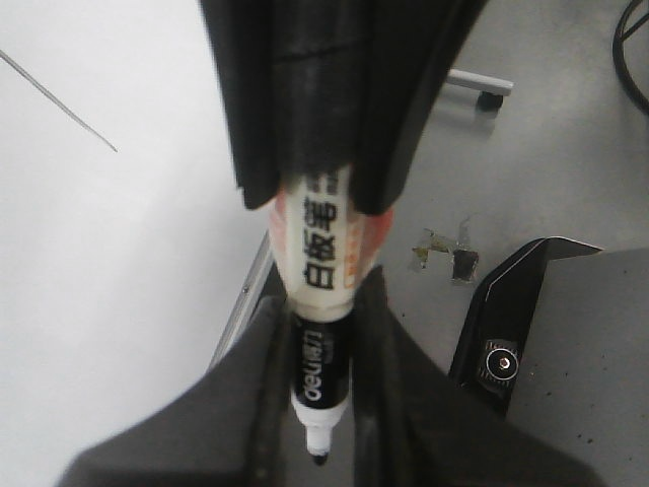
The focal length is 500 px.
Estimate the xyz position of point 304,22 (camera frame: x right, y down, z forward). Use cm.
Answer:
(-0.3, -2.6, 6.7)

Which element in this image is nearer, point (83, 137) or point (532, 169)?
point (83, 137)

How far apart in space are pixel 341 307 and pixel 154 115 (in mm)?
266

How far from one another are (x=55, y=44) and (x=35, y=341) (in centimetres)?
17.2

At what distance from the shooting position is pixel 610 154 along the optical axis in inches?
44.13

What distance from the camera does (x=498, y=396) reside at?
2.735 feet

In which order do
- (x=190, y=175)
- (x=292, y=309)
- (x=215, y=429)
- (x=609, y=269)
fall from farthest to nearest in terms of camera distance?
(x=609, y=269) > (x=190, y=175) > (x=292, y=309) > (x=215, y=429)

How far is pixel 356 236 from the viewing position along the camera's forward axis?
92 millimetres

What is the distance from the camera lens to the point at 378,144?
0.237 ft

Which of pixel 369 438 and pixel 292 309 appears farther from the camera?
pixel 292 309

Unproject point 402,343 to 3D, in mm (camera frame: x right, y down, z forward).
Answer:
(15, 23, 95)

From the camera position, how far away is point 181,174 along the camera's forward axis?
341 millimetres

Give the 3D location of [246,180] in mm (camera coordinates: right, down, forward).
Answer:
(-13, -7, 84)

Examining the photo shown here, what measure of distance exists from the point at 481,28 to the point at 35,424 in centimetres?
129.4

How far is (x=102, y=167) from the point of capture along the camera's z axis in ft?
1.01

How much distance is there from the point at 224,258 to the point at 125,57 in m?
0.15

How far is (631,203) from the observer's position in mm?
1078

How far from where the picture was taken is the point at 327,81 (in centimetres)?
7.0

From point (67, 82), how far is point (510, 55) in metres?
1.18

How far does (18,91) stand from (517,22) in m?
1.27

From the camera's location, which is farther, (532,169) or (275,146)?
(532,169)

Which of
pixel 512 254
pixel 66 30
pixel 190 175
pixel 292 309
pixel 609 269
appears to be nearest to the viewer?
pixel 292 309

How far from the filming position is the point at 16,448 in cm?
29.1
